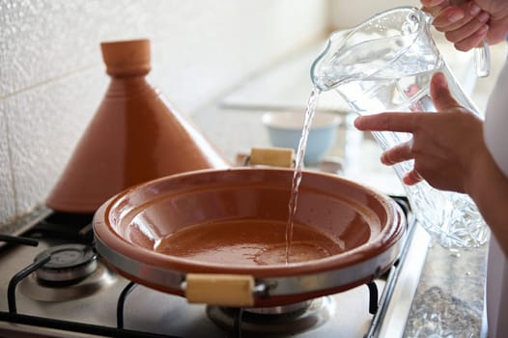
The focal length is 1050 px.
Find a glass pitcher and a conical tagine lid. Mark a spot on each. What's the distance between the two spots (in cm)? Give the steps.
Glass pitcher: at (400, 86), depth ≈ 113.2 cm
Conical tagine lid: at (129, 136), depth ≈ 124.1 cm
Gap across the image ≈ 30.9 cm
Depth gap = 124.1 - 113.2 = 10.9 cm
Distance = sqrt(gap across the image^2 + depth gap^2) = sqrt(30.9^2 + 10.9^2) = 32.8 cm
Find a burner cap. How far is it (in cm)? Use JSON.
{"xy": [67, 263], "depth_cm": 114.2}
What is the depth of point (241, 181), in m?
1.170
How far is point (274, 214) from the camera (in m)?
1.161
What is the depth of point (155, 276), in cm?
94.7
